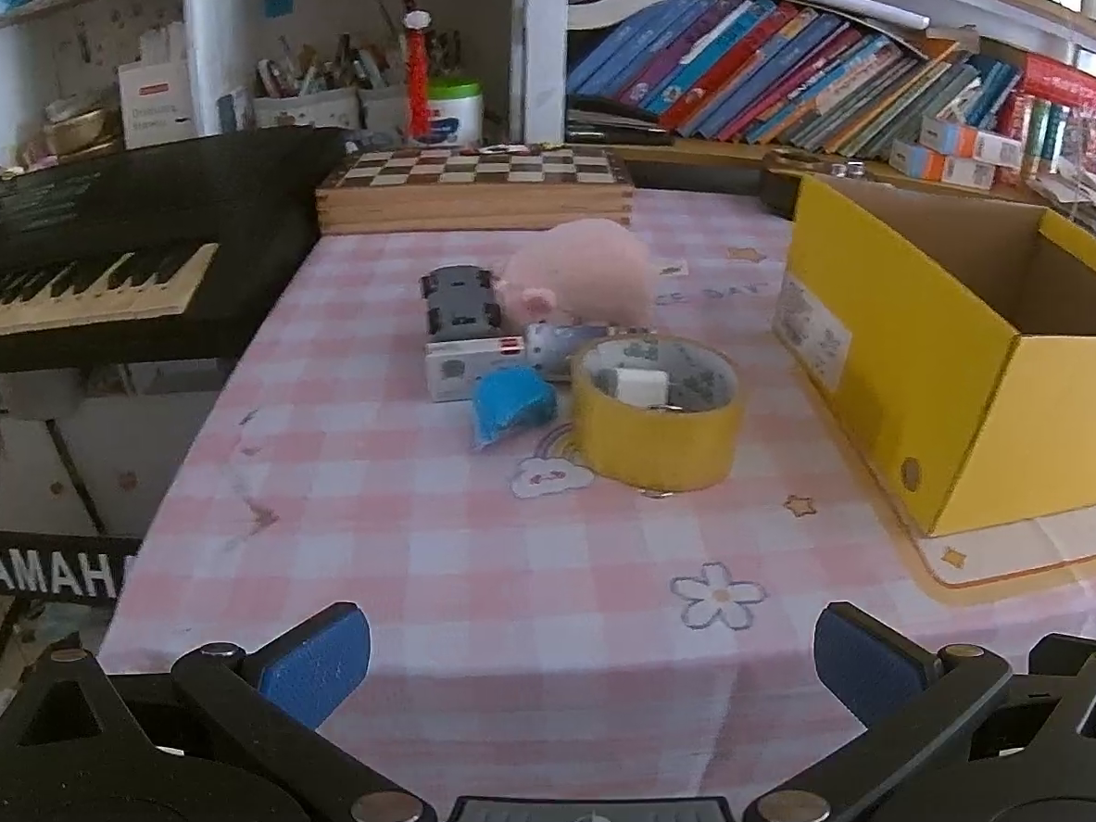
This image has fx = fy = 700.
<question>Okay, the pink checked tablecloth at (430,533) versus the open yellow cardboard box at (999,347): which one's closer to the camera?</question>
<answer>It's the open yellow cardboard box.</answer>
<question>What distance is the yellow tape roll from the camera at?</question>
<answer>The camera is 31.7 cm from the yellow tape roll.</answer>
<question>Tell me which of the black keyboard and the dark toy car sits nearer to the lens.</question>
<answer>Pretty sure it's the dark toy car.</answer>
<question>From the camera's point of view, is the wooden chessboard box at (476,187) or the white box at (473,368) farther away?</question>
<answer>The wooden chessboard box sits farther back.</answer>
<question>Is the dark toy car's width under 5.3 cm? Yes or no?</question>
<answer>Yes.</answer>
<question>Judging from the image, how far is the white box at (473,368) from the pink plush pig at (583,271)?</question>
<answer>Roughly 9.1 cm in a straight line.</answer>
